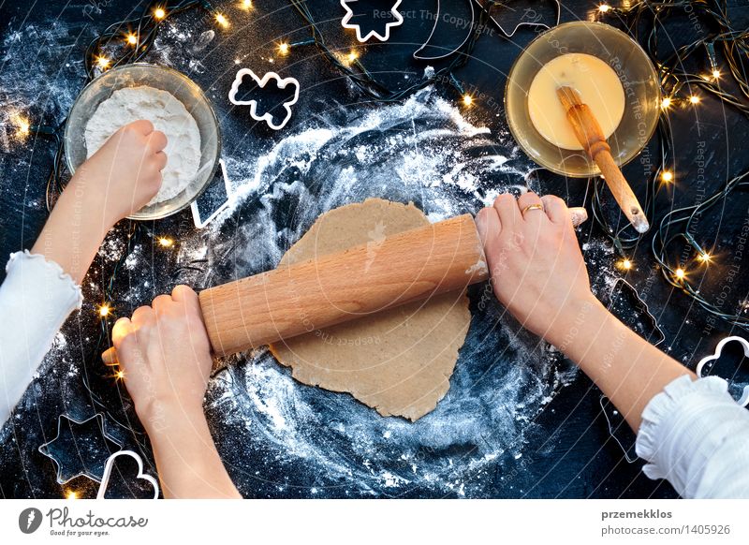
How wide must the gripper open to fit around the glass bowl with egg mixture at x=630, y=94, in centimeters? Format: JSON Answer: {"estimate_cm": 14.2}
Guess the length of the wooden rolling pin at x=345, y=287. [centimeters] Format: JSON Answer: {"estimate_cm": 44.4}
How wide should I open the fingers to get around the rolled out dough, in centimeters? Format: JSON Answer: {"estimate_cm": 18.6}
Hey, how wide's the metal cookie cutter at x=69, y=442, in centimeters? Format: JSON Answer: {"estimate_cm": 7.1}
